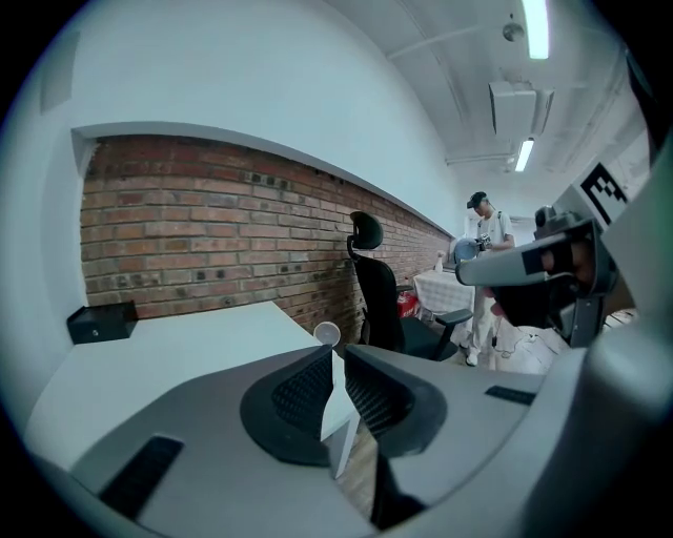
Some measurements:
Please estimate how far the point at [451, 224] lies from the container @ [327, 334]. -> 144.7 inches
Please estimate how far the point at [362, 235] lies from the point at [440, 190]. -> 86.4 inches
Please estimate how far the point at [408, 299] lies from the point at [305, 177]. -> 53.4 inches
Please estimate how far the point at [273, 306] lies from the point at [427, 214]. -> 73.6 inches
